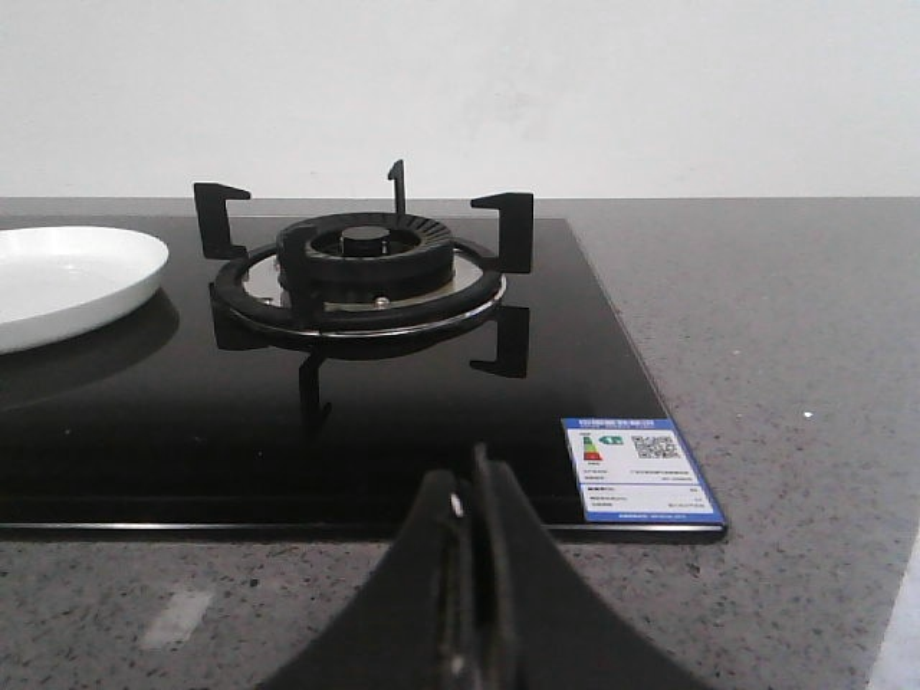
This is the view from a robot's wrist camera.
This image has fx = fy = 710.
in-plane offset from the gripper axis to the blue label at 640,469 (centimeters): right: 6.6 and down: 7.4
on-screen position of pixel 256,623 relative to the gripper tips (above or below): below
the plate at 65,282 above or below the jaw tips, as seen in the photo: above
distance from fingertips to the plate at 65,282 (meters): 0.418
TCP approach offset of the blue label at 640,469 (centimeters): 13.6
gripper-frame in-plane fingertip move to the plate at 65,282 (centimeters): left: 25.0 and down: 5.9
